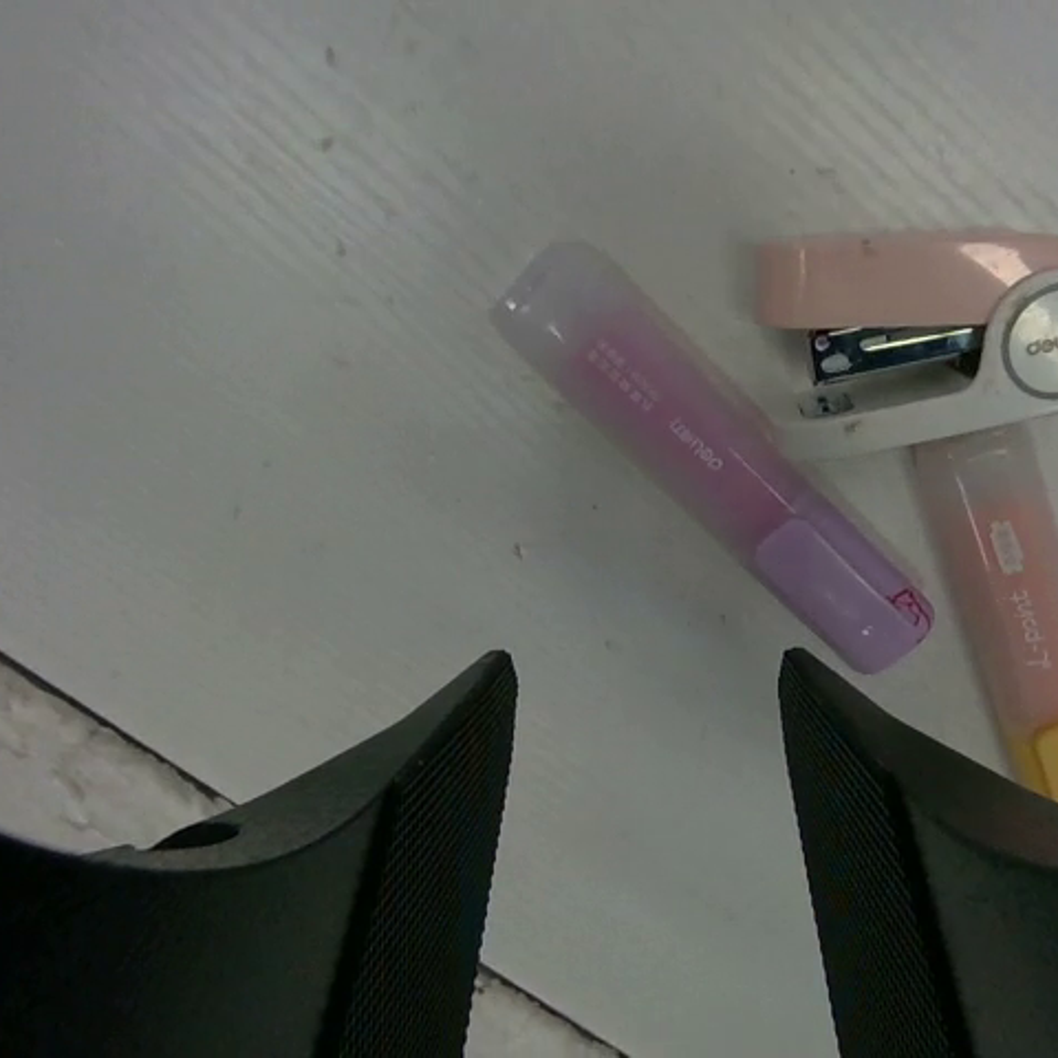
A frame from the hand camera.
[INFO] the purple marker physical width (cm): 2.4
[INFO] the purple marker overall length (cm): 11.6
[INFO] 3D distance between the pink stapler at [937, 331] and the purple marker at [576, 318] (cm): 7.2
